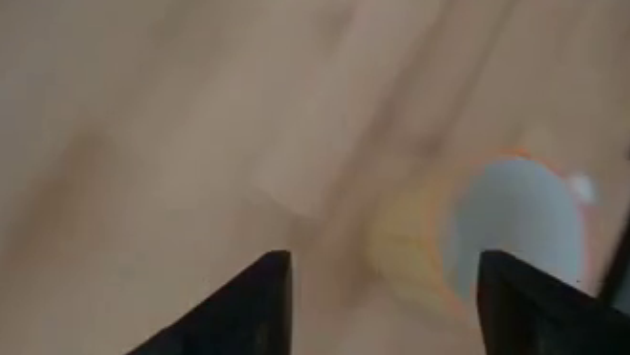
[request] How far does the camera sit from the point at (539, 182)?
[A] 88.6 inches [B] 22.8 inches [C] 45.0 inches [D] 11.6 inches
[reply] D
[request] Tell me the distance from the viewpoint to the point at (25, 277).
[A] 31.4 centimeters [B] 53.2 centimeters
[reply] A
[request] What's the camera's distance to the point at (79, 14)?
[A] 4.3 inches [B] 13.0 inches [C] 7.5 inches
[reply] B
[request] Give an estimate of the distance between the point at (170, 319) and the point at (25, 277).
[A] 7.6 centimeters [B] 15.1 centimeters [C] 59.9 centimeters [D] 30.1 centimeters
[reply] A
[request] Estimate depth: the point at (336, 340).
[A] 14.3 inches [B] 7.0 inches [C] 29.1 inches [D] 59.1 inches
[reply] A
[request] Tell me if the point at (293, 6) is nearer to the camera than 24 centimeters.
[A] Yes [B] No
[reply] B
